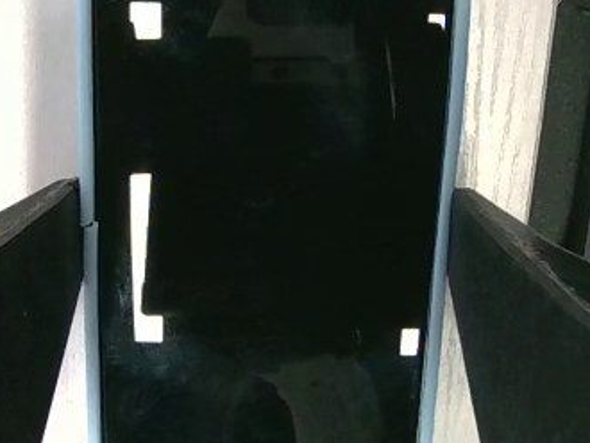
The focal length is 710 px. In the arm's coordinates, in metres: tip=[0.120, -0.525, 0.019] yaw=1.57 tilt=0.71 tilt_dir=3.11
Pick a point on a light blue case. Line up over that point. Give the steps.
Light blue case: at (270, 220)
Going straight down, the gripper lands at: (264, 201)
Offset right in the image ≈ 0.001 m
Offset up in the image ≈ -0.003 m
Image right, in the arm's axes = (cos(yaw), sin(yaw)) = (cos(1.57), sin(1.57)) = (0.001, 1.000)
Image up, in the arm's axes = (-sin(yaw), cos(yaw)) = (-1.000, 0.001)
Move = offset right × image right + offset up × image up = 0.001 × (0.001, 1.000) + (-0.003) × (-1.000, 0.001) = (0.003, 0.001) m
Target = tip + move = (0.120, -0.525) + (0.003, 0.001) = (0.123, -0.524) m
Length of the move = √(0.003² + 0.001²) = 0.003 m
Already lined up (within 0.02 m)? 0.003 < 0.02, so yes
